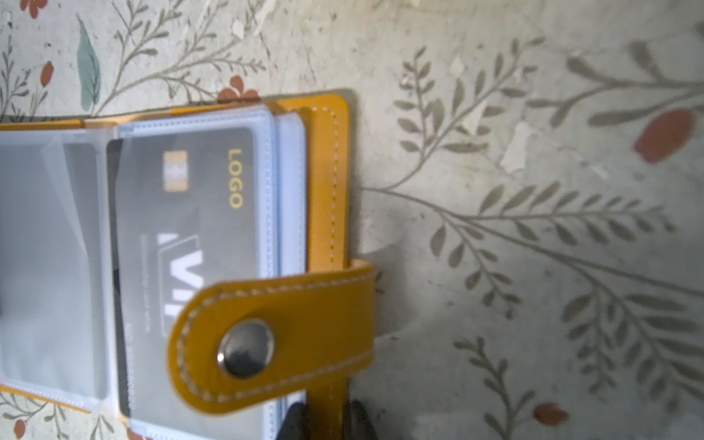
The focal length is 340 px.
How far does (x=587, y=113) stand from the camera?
0.076 m

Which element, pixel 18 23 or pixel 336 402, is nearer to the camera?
pixel 336 402

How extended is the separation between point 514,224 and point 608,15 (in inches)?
1.72

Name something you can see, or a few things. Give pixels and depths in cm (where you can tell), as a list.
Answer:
- black VIP card (185, 224): 9.7 cm
- snap strap (275, 341)

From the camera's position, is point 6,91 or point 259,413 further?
point 6,91

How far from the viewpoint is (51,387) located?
123 mm

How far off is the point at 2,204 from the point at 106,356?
74mm

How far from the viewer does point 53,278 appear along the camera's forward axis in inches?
4.60

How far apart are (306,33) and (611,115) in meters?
0.074

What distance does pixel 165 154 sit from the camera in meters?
0.098

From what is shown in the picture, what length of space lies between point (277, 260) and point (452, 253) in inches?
1.77

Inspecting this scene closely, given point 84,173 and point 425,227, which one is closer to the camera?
point 425,227

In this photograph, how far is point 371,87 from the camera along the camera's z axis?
0.292ft

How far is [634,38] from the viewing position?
7.3 centimetres

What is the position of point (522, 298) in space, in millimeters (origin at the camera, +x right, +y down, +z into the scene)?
(39, 17, 81)

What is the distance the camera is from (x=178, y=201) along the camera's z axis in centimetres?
9.7

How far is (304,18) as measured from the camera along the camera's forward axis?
0.094 meters

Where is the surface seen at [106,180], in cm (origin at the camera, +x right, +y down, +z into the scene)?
(-8.1, -1.2, 10.6)
